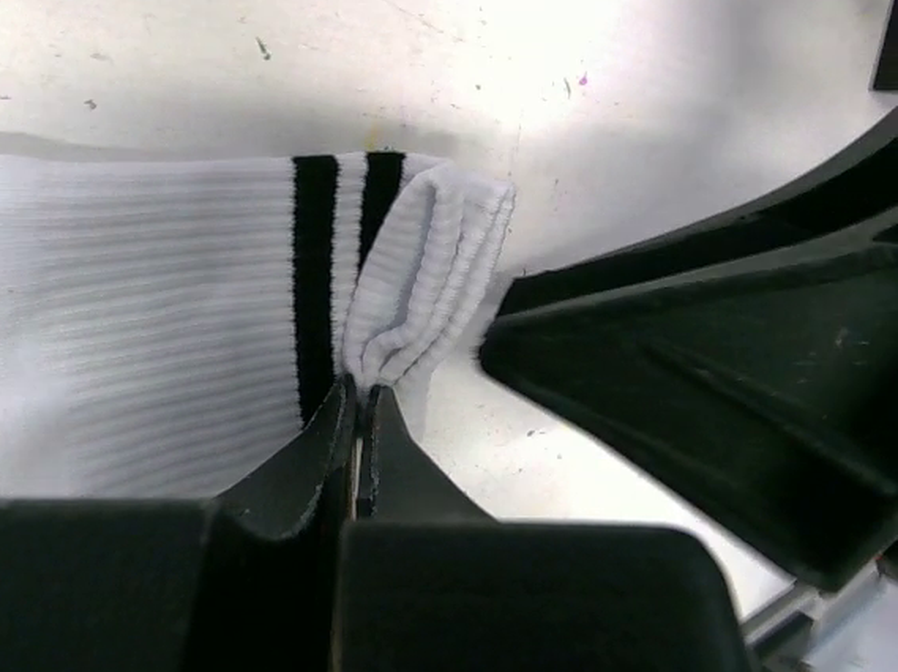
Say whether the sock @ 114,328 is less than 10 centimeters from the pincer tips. Yep.
